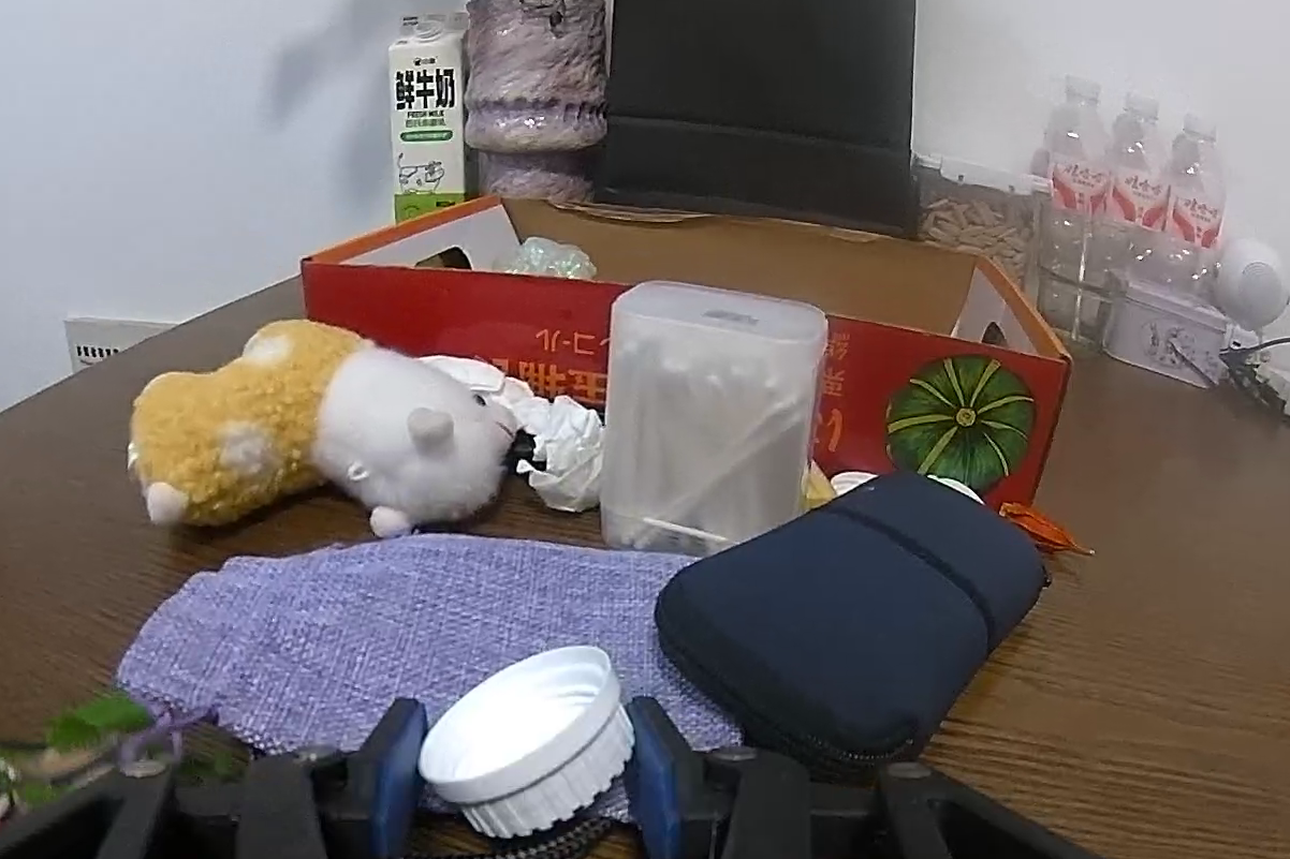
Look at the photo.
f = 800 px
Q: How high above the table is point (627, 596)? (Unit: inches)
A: 0.8 inches
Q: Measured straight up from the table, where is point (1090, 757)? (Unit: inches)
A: 0.0 inches
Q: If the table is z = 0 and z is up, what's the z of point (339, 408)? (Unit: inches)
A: 1.6 inches
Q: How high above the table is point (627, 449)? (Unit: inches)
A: 1.5 inches
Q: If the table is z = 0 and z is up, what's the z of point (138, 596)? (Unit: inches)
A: 0.0 inches
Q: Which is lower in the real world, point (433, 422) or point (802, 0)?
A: point (433, 422)
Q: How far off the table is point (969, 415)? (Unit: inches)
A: 1.7 inches
